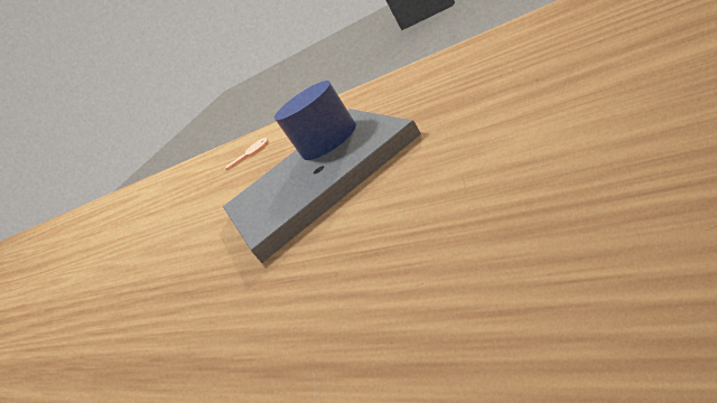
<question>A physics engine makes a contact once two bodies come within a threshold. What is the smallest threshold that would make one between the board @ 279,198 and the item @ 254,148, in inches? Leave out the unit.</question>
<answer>4.1</answer>
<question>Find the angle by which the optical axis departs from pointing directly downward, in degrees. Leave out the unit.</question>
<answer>64</answer>
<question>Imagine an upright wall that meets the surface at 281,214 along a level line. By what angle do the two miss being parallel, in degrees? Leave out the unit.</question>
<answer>90</answer>
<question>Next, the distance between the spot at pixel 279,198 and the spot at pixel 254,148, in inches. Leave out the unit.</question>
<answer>7.0</answer>
